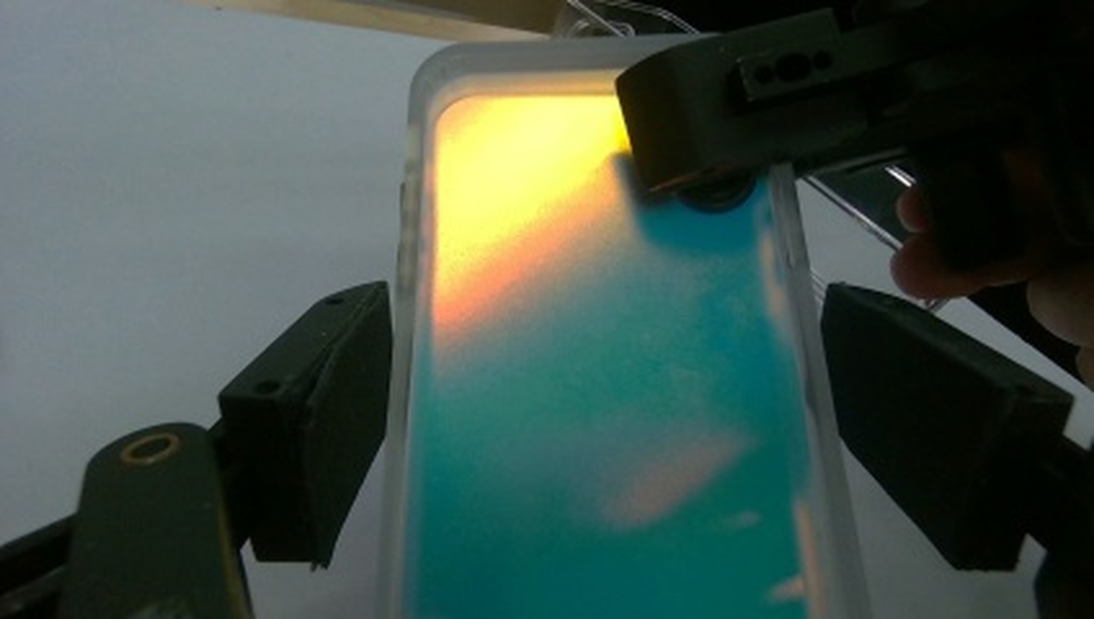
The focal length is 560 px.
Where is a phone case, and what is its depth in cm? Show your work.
Pixel: (617, 470)
Endpoints: (398, 327), (816, 327)
Size in pixels = 816 - 398 = 418 px
Real size: about 6.4 cm
Depth = focal length * real size / size in pixels = 560 * 6.4 / 418 = 8.6 cm
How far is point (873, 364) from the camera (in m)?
0.08
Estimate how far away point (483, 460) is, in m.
0.08
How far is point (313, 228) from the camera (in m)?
0.22
